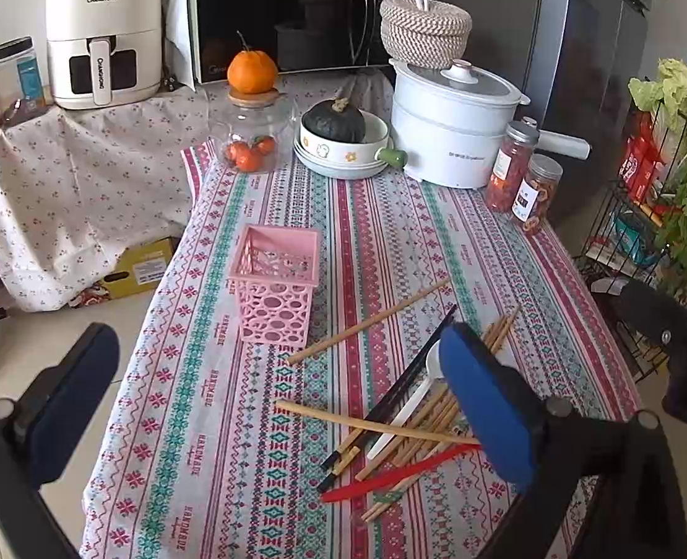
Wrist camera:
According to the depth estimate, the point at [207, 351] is 0.365 meters from the camera.
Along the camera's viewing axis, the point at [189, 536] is 0.233 meters out.
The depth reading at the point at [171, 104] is 0.607 meters.
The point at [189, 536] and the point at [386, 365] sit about 0.247 meters from each other.
